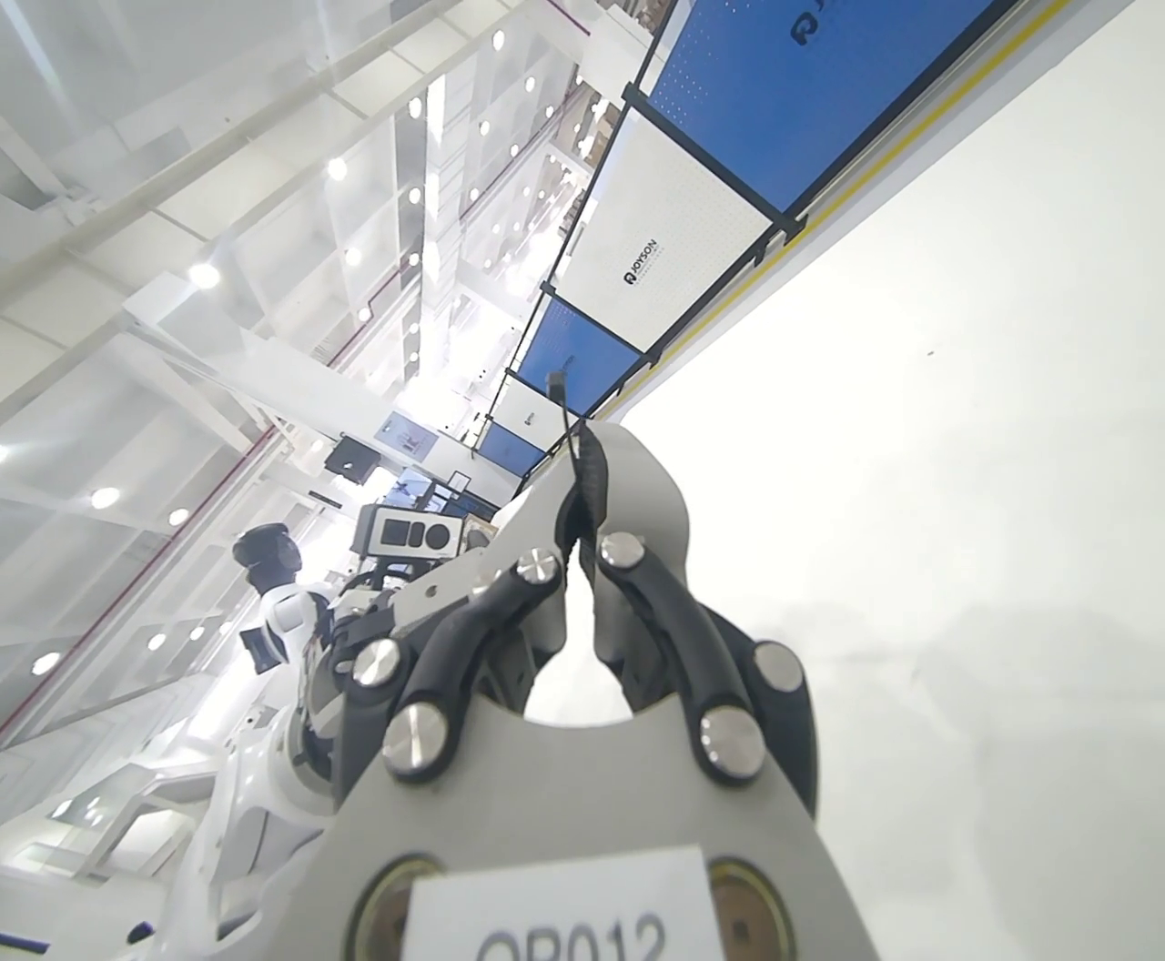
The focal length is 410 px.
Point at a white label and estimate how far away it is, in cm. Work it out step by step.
Pixel: (644, 905)
Edges: (410, 904), (712, 904)
Apparent size = 712 − 410 = 302 px
Actual size ≈ 3.2 cm
Depth = focal length × actual size / apparent size = 410 × 3.2 / 302 = 4.3 cm
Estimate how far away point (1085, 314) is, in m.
0.177
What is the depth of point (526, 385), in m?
3.704
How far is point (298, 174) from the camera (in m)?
3.027
